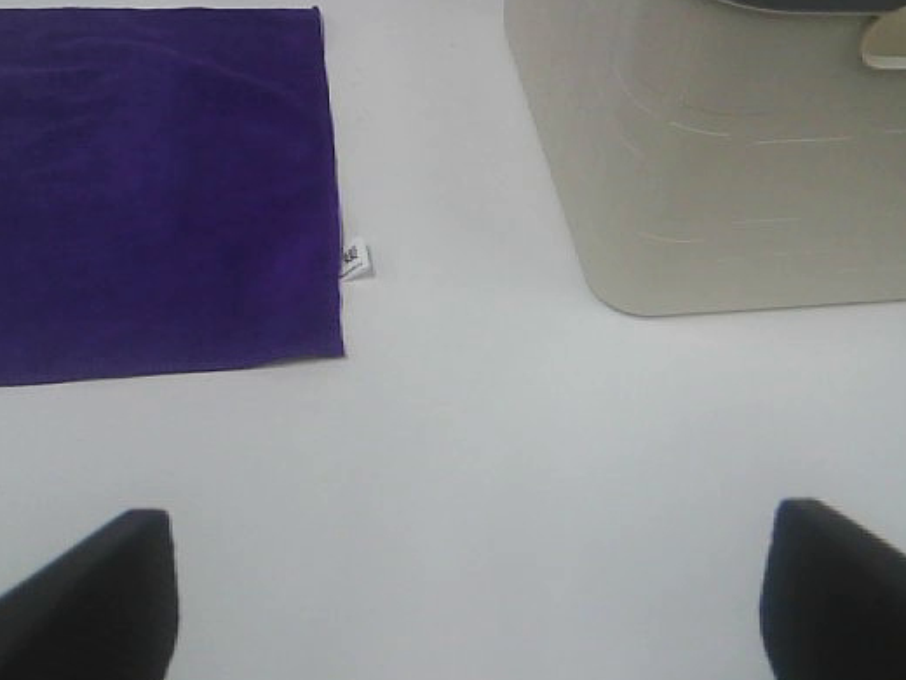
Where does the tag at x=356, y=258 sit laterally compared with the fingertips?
Left: 5.3 cm
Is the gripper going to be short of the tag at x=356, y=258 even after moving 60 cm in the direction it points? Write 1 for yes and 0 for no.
0
